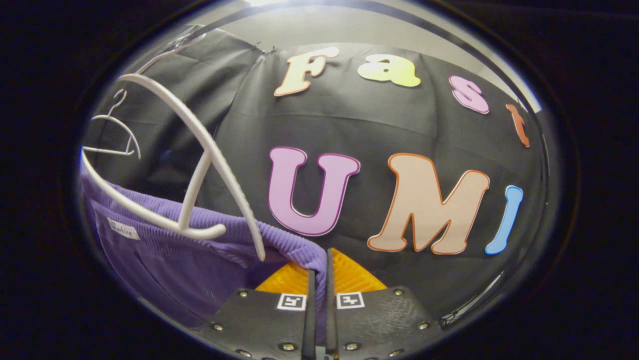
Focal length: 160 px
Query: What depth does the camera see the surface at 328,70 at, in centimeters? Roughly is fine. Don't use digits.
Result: forty-eight centimetres
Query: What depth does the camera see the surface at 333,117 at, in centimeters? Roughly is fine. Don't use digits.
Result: forty-three centimetres
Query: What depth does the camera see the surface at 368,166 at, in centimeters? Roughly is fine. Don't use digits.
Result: thirty-nine centimetres
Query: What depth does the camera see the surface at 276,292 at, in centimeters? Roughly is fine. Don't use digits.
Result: seven centimetres
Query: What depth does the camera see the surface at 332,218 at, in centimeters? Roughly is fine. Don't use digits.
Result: forty-three centimetres
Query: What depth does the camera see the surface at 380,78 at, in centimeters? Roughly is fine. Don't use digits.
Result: forty-two centimetres
